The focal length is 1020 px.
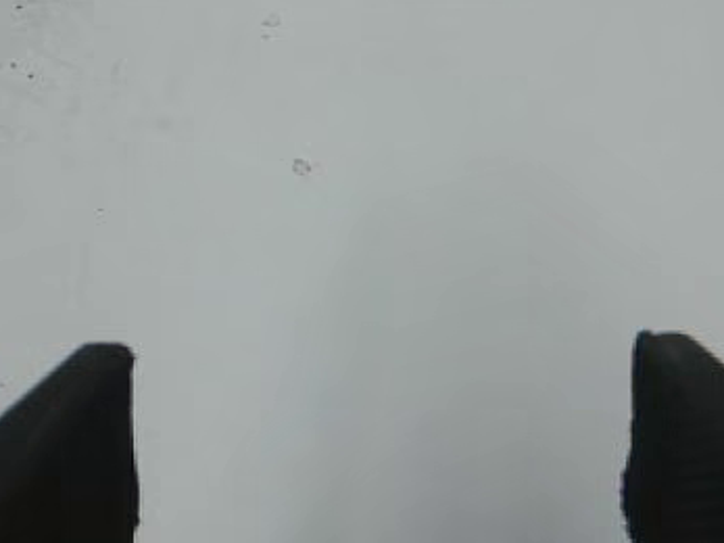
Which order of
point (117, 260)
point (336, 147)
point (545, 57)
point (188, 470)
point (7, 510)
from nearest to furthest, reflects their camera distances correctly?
point (7, 510)
point (188, 470)
point (117, 260)
point (336, 147)
point (545, 57)

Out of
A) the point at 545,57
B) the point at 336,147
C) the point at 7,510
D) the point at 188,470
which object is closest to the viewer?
the point at 7,510

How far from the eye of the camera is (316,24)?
1.501 feet

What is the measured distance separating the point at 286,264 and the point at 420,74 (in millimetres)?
115

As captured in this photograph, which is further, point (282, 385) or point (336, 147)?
point (336, 147)

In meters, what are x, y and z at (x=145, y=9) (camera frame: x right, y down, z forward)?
(-0.097, -0.117, 0.455)

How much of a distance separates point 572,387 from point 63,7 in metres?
0.274

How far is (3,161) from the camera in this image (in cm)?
40.6

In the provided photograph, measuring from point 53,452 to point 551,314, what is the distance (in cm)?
30.6

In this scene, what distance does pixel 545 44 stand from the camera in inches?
18.10

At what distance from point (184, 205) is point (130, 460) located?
0.950 feet

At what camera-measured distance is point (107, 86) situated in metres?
0.430

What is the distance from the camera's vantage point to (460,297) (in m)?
0.386

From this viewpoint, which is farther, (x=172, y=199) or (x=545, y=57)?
(x=545, y=57)

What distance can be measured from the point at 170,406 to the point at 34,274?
74 millimetres

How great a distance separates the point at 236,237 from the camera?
0.394 metres

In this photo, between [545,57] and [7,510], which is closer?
[7,510]

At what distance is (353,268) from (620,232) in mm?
109

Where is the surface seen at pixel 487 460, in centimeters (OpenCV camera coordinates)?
(4.3, 6.4, 35.3)

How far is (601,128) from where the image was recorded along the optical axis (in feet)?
1.428

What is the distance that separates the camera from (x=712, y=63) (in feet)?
1.509

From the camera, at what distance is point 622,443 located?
35.9 cm

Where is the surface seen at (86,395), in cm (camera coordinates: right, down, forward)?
(-2.7, 1.2, 10.4)
